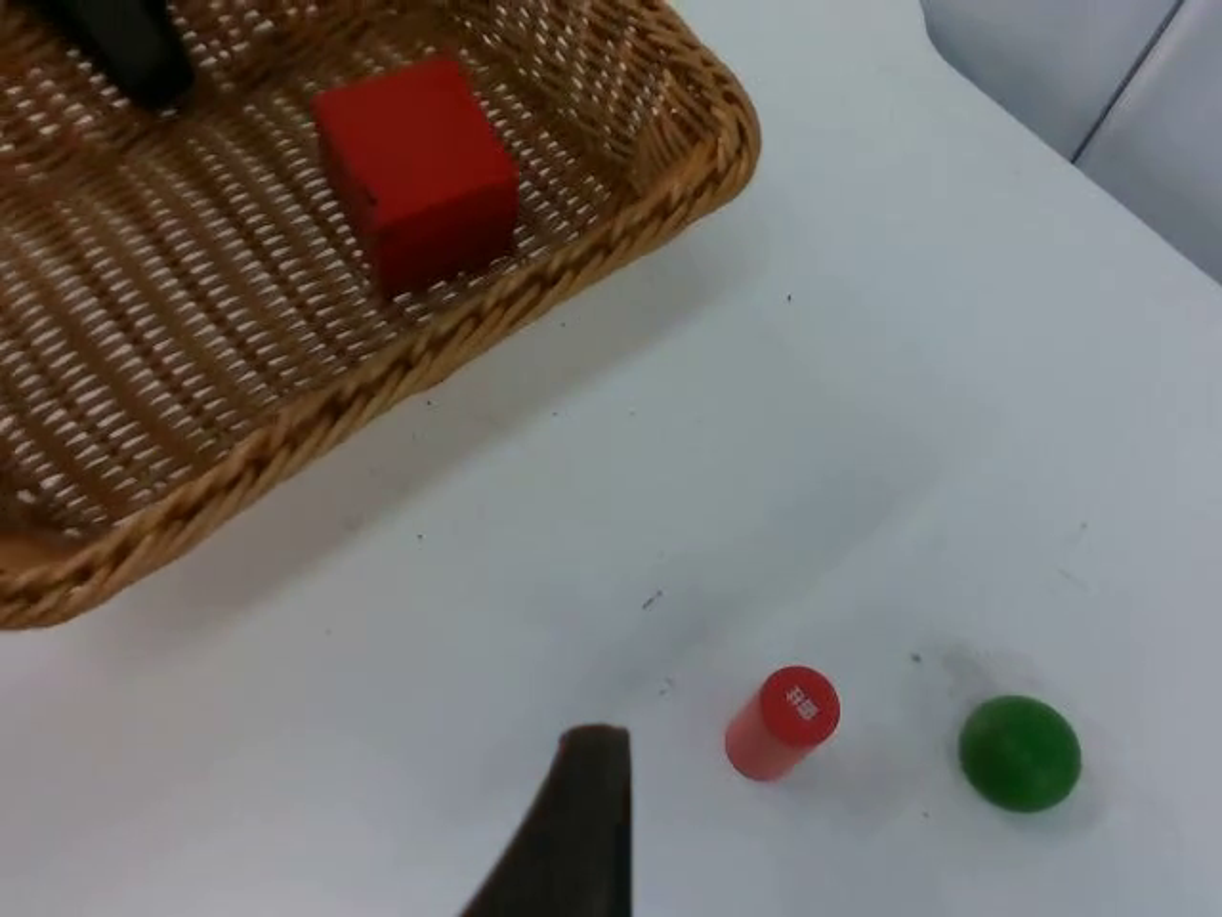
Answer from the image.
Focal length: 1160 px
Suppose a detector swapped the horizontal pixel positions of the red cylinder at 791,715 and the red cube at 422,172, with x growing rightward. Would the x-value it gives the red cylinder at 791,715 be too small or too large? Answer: too small
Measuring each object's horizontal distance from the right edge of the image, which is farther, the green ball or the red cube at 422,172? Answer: the red cube
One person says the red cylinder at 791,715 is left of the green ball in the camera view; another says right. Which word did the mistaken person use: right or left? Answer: right
